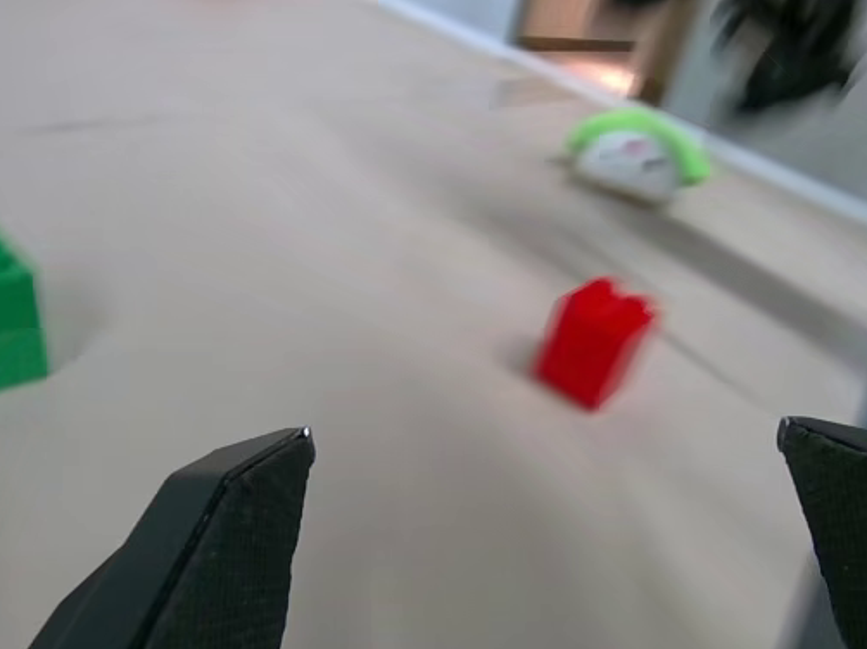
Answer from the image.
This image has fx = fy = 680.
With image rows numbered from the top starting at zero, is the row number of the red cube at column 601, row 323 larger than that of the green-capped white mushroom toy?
Yes.
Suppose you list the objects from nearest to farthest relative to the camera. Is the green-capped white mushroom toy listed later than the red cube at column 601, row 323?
Yes.
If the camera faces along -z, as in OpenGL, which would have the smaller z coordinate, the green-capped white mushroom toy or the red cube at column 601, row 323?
The green-capped white mushroom toy.
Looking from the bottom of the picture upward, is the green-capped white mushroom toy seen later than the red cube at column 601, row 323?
Yes.
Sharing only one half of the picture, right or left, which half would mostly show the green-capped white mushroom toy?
Right.
